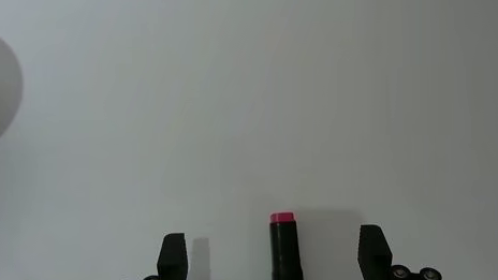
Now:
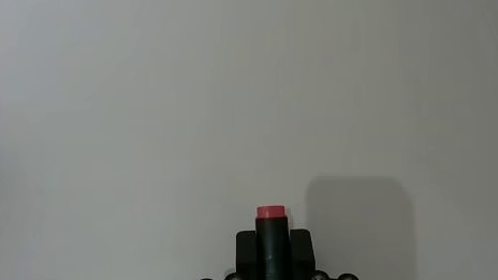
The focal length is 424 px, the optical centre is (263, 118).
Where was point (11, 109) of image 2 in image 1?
[34, 95]
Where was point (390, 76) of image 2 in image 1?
[368, 94]
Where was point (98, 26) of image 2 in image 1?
[116, 29]
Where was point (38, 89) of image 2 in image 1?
[59, 79]
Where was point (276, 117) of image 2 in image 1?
[268, 121]
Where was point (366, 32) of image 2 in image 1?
[350, 55]
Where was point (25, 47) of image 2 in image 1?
[49, 42]
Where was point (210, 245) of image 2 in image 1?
[204, 226]
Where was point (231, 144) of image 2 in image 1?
[228, 141]
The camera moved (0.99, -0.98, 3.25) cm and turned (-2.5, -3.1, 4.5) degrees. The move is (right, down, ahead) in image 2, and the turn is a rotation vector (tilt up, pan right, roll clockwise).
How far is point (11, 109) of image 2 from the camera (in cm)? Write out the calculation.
In image 1: (34, 95)
Lens distortion: small
Without the rotation = (34, 95) rotated by (2.5, 3.1, -4.5) degrees = (61, 94)
Parallax in x = 61 - 11 = 50 px
Pixels from centre = 61 - 263 = -202 px
Depth = (focal length * move right - pixels from centre * move ahead) / parallax = (424 * 0.99 - (-202) * 3.25) / 50 = (419.76 - (-656.5)) / 50 = 1076.26 / 50 = 21.5 cm
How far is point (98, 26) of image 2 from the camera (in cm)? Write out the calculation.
In image 1: (116, 29)
Lens distortion: small
Without the rotation = (116, 29) rotated by (2.5, 3.1, -4.5) degrees = (133, 22)
Parallax in x = 133 - 98 = 35 px
Pixels from centre = 133 - 263 = -130 px
Depth = (focal length * move right - pixels from centre * move ahead) / parallax = (424 * 0.99 - (-130) * 3.25) / 35 = (419.76 - (-422.5)) / 35 = 842.26 / 35 = 24.1 cm
